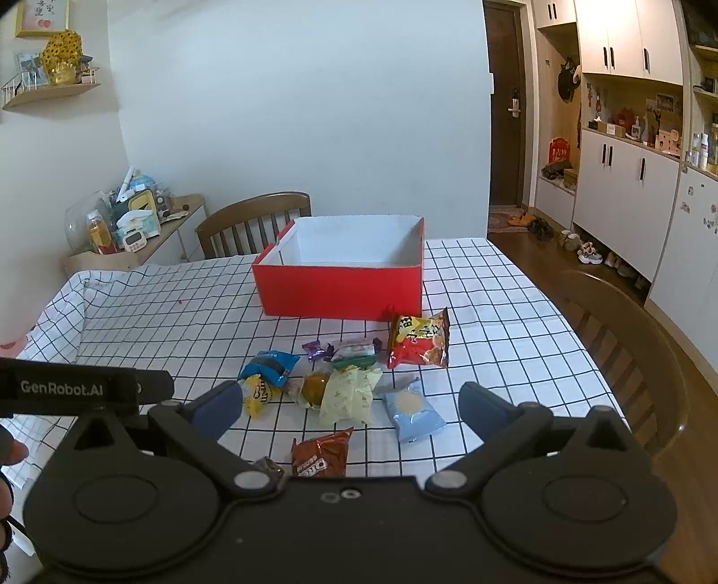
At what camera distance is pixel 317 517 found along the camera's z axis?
48 mm

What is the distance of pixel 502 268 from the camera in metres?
0.65

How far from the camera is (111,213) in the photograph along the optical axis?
3.132ft

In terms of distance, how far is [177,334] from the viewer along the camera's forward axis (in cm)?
56.8

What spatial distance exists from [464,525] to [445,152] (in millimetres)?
1440

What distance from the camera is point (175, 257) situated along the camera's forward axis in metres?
1.04

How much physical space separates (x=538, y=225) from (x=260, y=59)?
2.43 m

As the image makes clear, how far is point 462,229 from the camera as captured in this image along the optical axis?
4.812 ft

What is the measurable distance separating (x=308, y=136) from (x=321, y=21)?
1.628ft

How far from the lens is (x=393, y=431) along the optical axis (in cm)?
37.1

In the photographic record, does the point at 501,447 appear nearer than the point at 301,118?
Yes

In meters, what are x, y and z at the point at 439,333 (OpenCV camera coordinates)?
(0.115, 0.035, 0.429)

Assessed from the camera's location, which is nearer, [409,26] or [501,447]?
[501,447]

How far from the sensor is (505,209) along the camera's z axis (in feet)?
9.58

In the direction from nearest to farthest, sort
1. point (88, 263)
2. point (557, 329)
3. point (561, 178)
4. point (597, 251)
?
point (557, 329) → point (88, 263) → point (597, 251) → point (561, 178)

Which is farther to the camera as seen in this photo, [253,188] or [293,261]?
[253,188]

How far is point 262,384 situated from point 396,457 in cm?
19.2

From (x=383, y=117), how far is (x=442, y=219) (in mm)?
524

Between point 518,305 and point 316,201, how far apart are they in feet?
3.41

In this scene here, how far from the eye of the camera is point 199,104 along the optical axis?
1.08 meters

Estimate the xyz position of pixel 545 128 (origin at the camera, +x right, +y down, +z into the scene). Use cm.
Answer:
(175.6, -161.7, 236.3)

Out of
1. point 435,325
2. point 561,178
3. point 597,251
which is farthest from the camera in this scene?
point 561,178

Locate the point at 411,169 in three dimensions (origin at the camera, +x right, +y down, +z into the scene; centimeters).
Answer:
(24.6, -57.1, 130.5)
